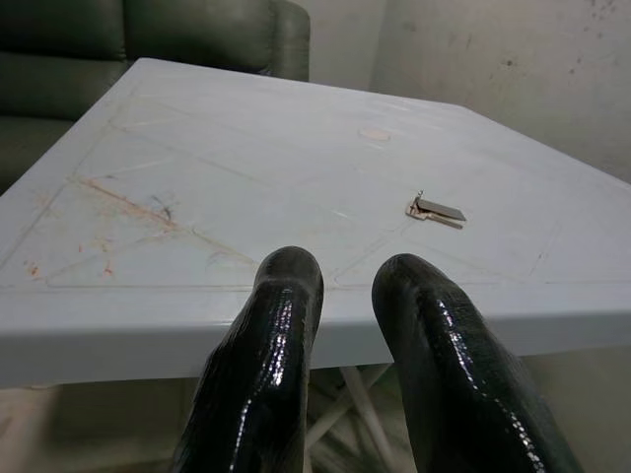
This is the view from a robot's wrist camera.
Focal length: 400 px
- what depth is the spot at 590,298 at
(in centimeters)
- Around 30.8 cm.
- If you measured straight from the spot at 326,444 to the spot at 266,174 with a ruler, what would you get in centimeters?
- They're about 74.8 cm apart.
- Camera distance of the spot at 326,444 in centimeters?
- About 92.0 cm.
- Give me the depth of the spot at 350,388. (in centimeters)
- About 61.3 cm from the camera.
